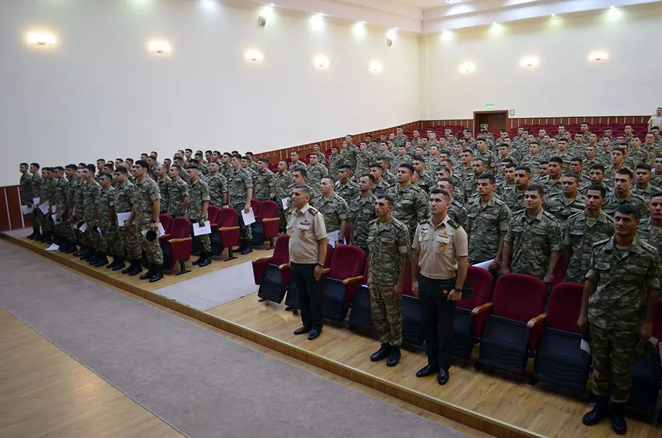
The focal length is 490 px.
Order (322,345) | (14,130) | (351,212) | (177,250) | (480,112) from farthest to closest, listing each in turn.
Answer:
(480,112) > (14,130) > (177,250) > (351,212) > (322,345)

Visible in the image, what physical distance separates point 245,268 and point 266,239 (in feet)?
3.94

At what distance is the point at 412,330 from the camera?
4.07 m

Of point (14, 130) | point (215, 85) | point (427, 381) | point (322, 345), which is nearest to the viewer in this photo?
point (427, 381)

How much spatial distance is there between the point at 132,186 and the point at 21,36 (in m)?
5.65

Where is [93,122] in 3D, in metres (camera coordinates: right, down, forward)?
(-5.17, -2.09, 10.59)

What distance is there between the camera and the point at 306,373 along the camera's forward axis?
4.01 m

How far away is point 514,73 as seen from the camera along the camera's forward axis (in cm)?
1694

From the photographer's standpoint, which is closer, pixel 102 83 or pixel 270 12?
pixel 102 83

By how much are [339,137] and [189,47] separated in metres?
5.75

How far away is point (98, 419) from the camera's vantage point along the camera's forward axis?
3506mm

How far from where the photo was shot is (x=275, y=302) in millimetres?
5441

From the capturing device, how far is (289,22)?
1397 cm

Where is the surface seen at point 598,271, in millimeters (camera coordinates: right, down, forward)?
(1651, 325, 3016)

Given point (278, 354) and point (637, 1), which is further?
point (637, 1)

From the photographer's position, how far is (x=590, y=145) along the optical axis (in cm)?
901

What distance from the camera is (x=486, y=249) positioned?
4.53 meters

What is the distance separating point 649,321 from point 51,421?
159 inches

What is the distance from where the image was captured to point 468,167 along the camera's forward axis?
7270mm

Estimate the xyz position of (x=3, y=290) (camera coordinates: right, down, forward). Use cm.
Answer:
(-440, 96, 655)

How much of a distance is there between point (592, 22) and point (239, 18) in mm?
10823

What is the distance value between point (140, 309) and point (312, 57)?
10924mm

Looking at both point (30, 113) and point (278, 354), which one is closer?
point (278, 354)
